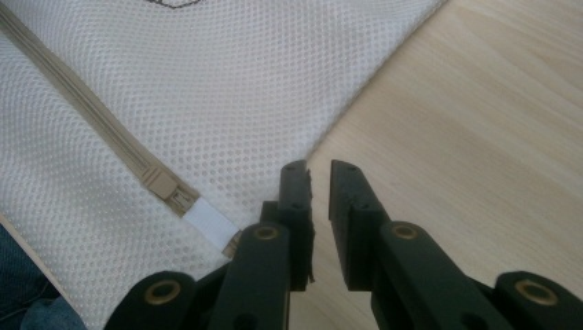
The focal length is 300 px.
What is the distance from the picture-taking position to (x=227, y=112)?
0.527ft

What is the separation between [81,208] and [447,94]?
0.649 ft

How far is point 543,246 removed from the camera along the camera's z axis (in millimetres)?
135

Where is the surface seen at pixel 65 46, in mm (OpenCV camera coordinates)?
(-136, -71, 178)

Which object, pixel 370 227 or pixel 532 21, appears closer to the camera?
pixel 370 227

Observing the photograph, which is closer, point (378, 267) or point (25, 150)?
point (378, 267)

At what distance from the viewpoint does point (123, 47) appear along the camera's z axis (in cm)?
17.6

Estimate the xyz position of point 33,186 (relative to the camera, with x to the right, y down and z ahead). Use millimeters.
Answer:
(-132, 11, 152)

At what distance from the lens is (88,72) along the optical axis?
6.75 inches

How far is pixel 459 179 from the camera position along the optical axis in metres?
0.15

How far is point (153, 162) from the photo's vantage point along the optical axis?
15.3 cm

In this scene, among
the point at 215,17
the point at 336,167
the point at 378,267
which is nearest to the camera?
the point at 378,267

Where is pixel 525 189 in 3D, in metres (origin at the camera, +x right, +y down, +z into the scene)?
(0.114, 0.012, 0.143)

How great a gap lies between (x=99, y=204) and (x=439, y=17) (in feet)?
0.70

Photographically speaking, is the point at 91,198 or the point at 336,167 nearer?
the point at 336,167

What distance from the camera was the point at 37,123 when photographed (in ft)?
0.53

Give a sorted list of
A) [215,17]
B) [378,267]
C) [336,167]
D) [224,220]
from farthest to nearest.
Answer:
[215,17] > [224,220] > [336,167] > [378,267]

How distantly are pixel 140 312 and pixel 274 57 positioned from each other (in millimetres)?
150

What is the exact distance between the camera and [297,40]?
172 mm

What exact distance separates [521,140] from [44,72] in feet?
0.87

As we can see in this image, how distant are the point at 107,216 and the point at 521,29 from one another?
0.795 ft

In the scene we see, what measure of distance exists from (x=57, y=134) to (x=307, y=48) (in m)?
0.14

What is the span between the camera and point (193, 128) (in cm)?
15.7
